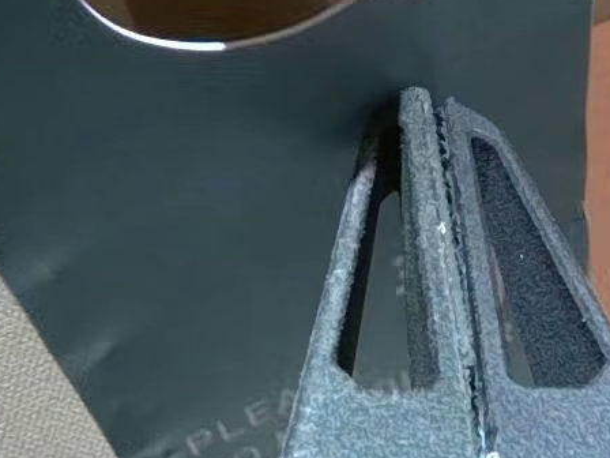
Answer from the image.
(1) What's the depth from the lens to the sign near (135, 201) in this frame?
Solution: About 13.1 centimetres.
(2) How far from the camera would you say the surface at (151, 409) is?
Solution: About 15.6 centimetres.
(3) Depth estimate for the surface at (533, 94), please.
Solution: About 13.6 centimetres.
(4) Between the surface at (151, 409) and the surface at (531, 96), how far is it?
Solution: About 8.2 centimetres.
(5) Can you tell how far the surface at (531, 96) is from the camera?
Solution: About 13.6 centimetres.
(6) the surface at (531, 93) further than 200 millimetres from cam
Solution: No.
